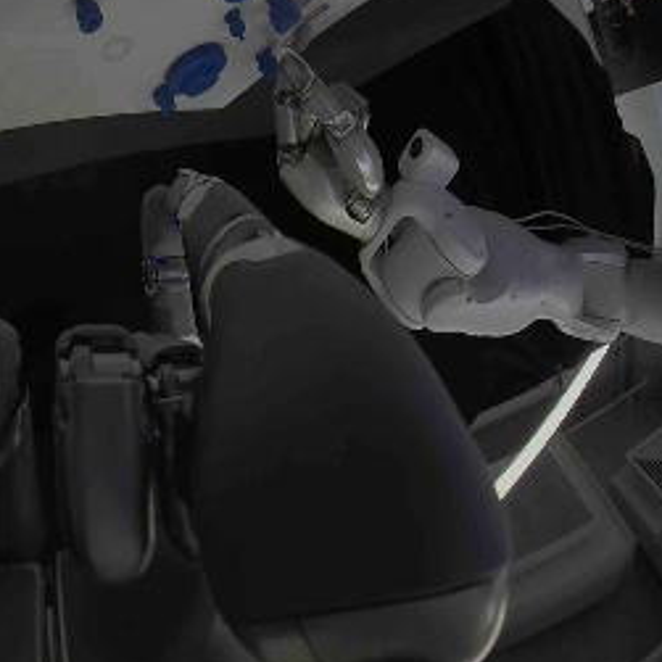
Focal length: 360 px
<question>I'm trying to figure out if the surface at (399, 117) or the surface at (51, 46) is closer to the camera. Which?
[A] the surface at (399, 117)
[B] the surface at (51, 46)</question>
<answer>B</answer>
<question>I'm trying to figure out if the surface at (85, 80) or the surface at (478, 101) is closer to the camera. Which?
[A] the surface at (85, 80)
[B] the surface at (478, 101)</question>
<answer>A</answer>
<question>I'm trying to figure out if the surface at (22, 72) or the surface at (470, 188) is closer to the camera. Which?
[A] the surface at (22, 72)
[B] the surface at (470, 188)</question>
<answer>A</answer>
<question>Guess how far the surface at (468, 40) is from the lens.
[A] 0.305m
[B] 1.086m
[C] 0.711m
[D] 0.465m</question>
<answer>B</answer>
